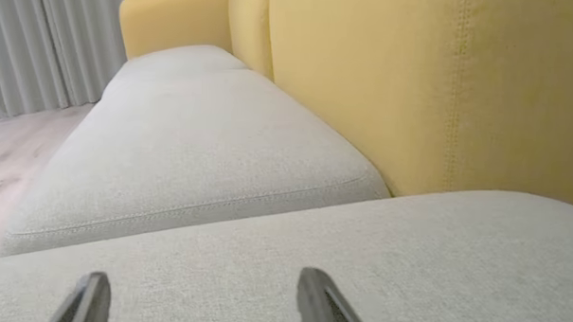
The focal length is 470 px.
1. I need the actual distance from the spot at pixel x=415, y=21 to the spot at pixel x=172, y=124, not the on-screen one.
A: 99 millimetres B: 210 millimetres C: 445 millimetres D: 47 millimetres
C: 445 millimetres
2. I need the actual distance from the spot at pixel x=73, y=61 to the spot at pixel x=198, y=156, not the on-screen one.
A: 6330 millimetres B: 12226 millimetres C: 3277 millimetres
C: 3277 millimetres
3. I need the actual distance from the spot at pixel x=319, y=202 to the spot at pixel x=532, y=20, not the on-screen one.
A: 289 millimetres B: 580 millimetres C: 2328 millimetres D: 1162 millimetres
A: 289 millimetres
